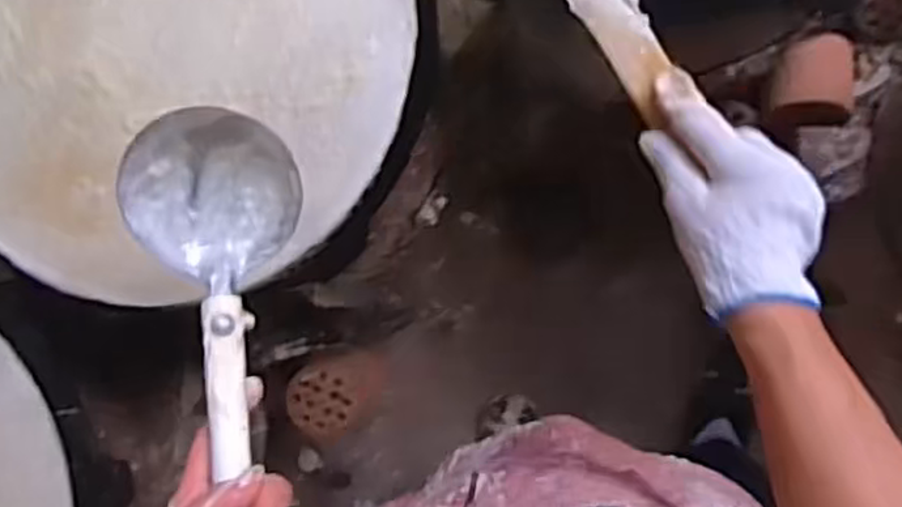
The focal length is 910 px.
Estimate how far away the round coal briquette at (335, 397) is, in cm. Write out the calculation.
Edges: (284, 392), (381, 392)
True size: about 13.6 cm
Size in pixels = 381 - 284 = 97 px
Depth = focal length * true size / size in pixels = 910 * 13.6 / 97 = 127.6 cm
